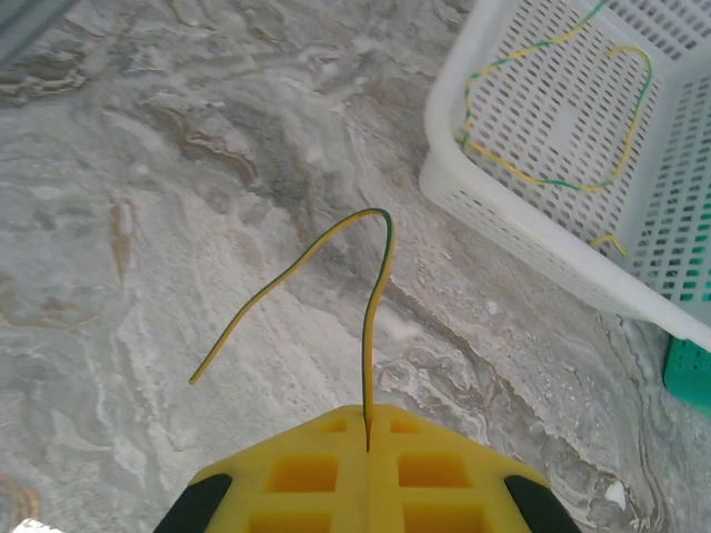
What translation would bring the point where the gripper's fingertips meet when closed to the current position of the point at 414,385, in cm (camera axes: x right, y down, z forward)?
(3.7, 4.8, 21.3)

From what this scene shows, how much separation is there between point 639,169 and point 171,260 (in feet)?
1.346

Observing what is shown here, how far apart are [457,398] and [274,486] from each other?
26.8 centimetres

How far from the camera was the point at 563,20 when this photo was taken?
41.1cm

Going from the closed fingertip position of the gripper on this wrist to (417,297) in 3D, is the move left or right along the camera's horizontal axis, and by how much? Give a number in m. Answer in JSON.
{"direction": "right", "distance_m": 0.040}

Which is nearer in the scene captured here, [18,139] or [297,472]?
[297,472]

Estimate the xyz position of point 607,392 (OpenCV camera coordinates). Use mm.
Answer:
(202, 103, 355)

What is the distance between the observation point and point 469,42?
24.1cm

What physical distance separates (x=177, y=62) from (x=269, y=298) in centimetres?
17.4

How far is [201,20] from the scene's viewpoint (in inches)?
12.12

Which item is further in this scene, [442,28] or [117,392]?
[442,28]

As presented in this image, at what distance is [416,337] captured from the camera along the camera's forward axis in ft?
1.028

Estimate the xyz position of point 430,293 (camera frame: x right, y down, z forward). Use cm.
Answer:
(5.1, 2.0, 32.3)

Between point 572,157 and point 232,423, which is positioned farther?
point 572,157

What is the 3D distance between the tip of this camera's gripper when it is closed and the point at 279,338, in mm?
199

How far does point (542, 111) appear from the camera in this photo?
0.382 metres

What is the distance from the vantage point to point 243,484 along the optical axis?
6.1 cm

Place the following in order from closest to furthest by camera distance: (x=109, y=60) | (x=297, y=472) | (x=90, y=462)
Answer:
(x=297, y=472), (x=90, y=462), (x=109, y=60)

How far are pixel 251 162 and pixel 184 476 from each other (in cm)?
20.2

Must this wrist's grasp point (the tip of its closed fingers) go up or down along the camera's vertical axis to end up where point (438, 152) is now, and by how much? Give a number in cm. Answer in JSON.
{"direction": "up", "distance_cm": 9.4}

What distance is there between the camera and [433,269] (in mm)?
327

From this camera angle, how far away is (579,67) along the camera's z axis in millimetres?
406

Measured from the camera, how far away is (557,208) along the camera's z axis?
36.6 cm

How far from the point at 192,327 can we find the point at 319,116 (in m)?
0.174

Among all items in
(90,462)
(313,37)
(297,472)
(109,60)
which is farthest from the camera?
(313,37)

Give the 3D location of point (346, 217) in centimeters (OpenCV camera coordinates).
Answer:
(-1.1, -3.6, 31.4)

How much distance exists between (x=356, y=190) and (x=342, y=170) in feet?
0.058
